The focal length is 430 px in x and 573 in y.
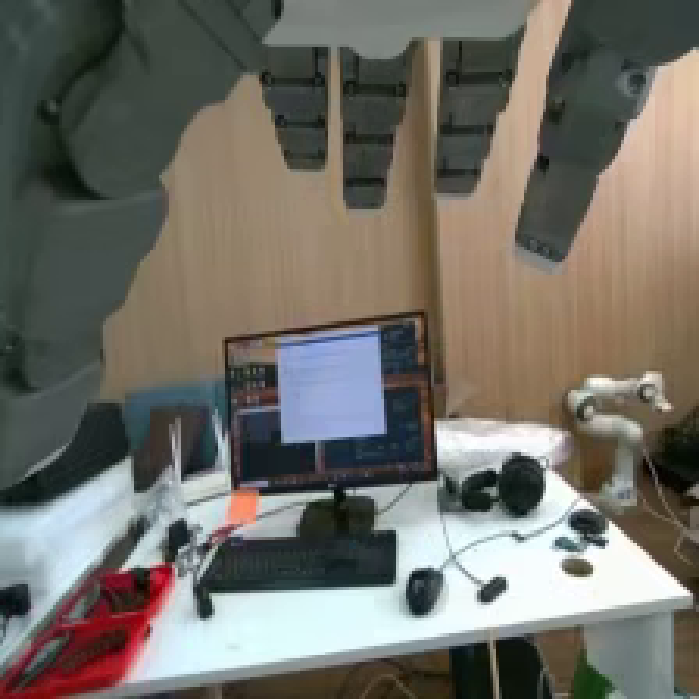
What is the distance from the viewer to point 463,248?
2.57 m

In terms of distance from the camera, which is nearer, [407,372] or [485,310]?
[407,372]

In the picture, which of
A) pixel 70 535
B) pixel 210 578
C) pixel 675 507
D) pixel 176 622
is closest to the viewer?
pixel 176 622

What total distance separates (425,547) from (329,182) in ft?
6.87

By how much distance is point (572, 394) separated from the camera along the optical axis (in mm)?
2501

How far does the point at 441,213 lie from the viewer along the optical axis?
2548 mm

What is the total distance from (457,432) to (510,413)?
1.62m

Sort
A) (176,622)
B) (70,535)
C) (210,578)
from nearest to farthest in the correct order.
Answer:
(176,622)
(210,578)
(70,535)

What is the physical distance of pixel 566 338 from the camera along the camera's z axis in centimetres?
265.3

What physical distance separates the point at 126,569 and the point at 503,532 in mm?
917

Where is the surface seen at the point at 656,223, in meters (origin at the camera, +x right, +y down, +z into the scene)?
(1.912, -0.595, 2.672)

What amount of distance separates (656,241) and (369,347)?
2.51 metres

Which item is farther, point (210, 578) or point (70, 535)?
point (70, 535)

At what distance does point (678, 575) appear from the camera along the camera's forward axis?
2014mm

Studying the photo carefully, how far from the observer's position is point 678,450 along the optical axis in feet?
8.79

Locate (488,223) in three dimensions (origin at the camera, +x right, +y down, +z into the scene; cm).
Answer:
(81.0, -56.8, 257.1)

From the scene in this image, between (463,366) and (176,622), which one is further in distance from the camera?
(463,366)

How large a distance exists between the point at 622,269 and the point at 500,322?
0.84 meters

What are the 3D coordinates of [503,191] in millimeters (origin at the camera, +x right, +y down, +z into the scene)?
(906, -711, 2571)

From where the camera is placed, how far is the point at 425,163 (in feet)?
8.94

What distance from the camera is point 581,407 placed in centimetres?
243.7

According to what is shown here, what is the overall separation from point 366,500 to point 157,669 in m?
0.58

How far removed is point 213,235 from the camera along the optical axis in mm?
2698
